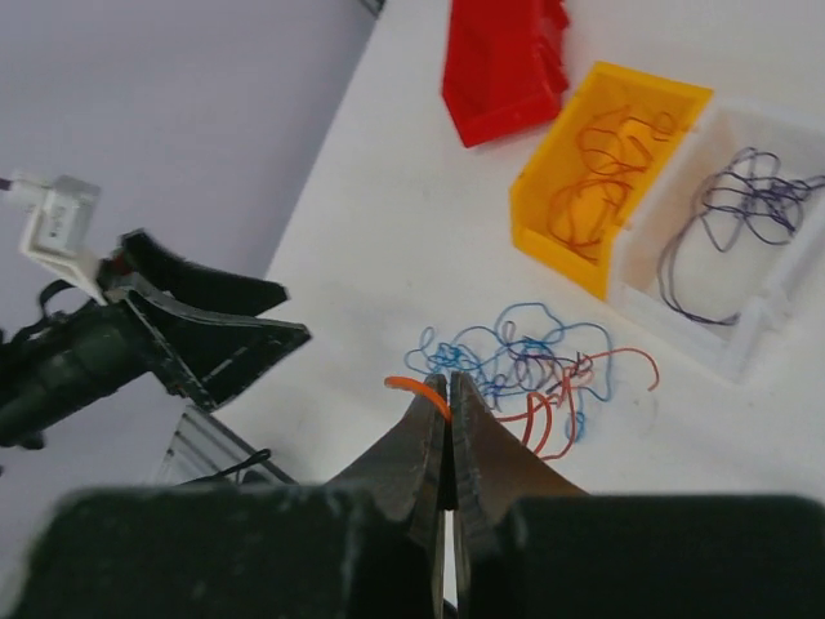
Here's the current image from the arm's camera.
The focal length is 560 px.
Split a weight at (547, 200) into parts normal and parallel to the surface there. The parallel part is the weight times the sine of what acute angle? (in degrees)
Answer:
85°.
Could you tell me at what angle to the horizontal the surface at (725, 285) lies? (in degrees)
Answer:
3°.
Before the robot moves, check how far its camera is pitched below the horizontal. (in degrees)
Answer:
46°.
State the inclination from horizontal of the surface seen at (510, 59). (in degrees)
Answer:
1°.
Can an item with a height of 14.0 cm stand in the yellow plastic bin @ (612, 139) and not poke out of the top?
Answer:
No.
